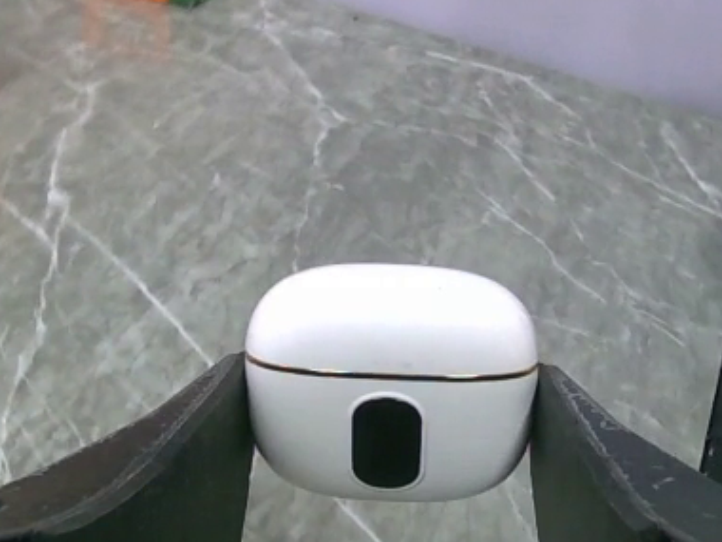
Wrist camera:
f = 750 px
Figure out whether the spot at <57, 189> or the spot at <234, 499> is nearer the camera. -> The spot at <234, 499>.
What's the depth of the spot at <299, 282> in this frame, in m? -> 0.133 m.
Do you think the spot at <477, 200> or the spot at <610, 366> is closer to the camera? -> The spot at <610, 366>.
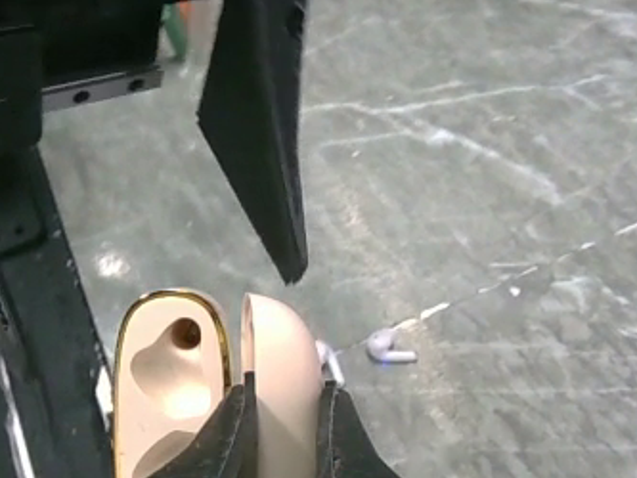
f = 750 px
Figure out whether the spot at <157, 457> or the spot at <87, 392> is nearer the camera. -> The spot at <157, 457>.
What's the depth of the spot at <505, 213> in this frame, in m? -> 0.495 m.
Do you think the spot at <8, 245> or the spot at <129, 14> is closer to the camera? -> The spot at <129, 14>.
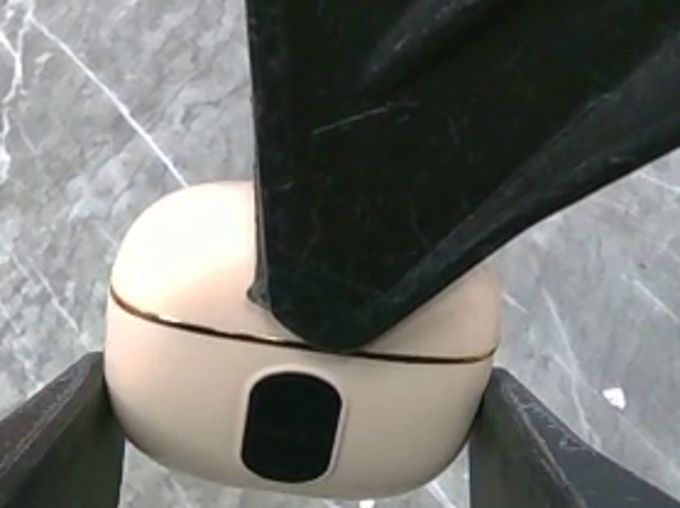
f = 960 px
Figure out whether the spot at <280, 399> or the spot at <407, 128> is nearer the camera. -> The spot at <407, 128>.
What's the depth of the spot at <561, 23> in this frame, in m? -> 0.091 m.
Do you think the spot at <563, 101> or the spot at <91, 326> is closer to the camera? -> The spot at <563, 101>.
